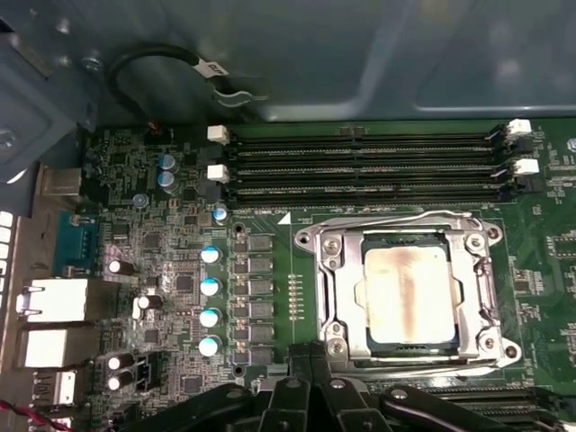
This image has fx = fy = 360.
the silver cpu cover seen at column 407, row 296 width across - 8.3 cm.
